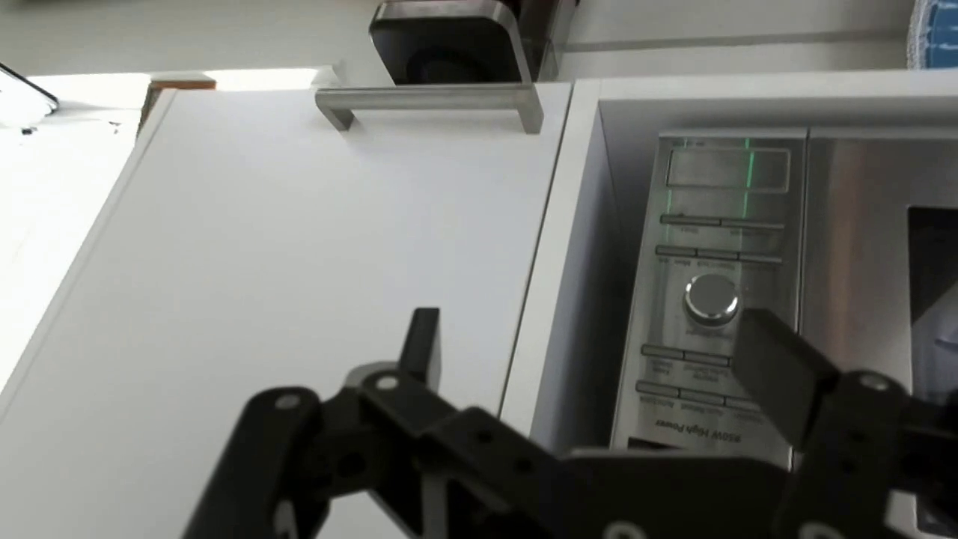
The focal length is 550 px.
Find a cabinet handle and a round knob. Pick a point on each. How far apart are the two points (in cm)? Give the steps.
Cabinet handle: at (434, 96), depth ≈ 38.8 cm
Round knob: at (709, 300), depth ≈ 30.5 cm
Gap across the image ≈ 21.3 cm
Depth gap = 38.8 - 30.5 = 8.3 cm
Distance = √(gap across the image² + depth gap²) = √(21.3² + 8.3²) = 22.9 cm
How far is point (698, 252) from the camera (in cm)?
33.3
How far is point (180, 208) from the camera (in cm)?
46.8
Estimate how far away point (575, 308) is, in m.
0.38
